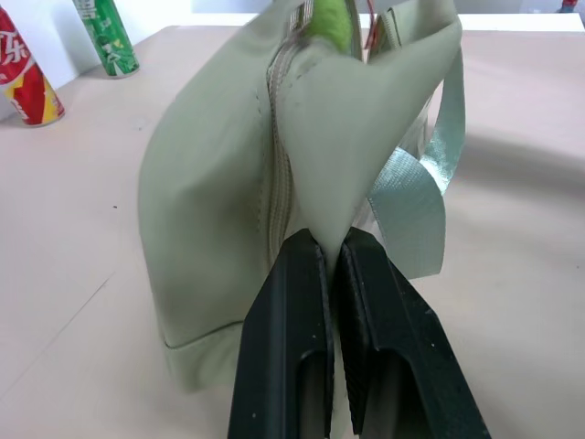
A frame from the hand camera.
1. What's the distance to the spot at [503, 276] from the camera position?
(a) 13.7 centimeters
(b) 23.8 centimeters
(b)
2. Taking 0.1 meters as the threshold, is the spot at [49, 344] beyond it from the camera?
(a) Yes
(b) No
(a)
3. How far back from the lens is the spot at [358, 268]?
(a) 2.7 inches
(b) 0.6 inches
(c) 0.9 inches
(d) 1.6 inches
(a)
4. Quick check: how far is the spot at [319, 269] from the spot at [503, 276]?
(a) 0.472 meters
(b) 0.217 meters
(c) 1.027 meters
(b)
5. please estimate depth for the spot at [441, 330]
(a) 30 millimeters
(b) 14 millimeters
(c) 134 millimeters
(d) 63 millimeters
(d)
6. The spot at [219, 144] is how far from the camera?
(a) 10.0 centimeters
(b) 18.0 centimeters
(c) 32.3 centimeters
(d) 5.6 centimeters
(a)
